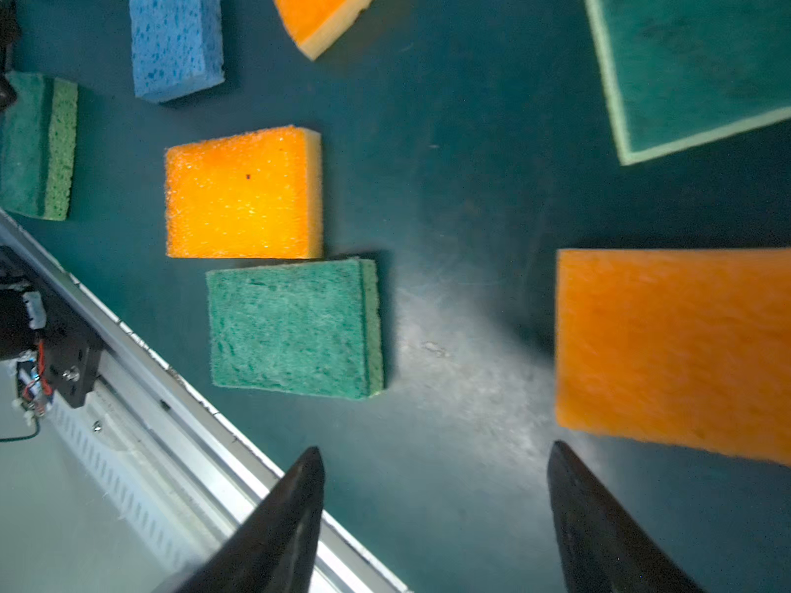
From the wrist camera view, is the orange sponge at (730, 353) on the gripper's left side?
no
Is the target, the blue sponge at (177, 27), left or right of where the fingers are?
left
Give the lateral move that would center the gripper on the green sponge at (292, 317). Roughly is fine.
left 8cm
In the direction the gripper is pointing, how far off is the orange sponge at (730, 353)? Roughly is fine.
3cm
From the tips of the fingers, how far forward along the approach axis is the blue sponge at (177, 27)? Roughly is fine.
21cm
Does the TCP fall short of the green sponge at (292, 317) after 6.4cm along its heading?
yes
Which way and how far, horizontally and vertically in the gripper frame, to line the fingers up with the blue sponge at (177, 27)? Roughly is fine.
left 17cm, up 13cm
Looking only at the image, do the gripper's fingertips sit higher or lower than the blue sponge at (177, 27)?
lower
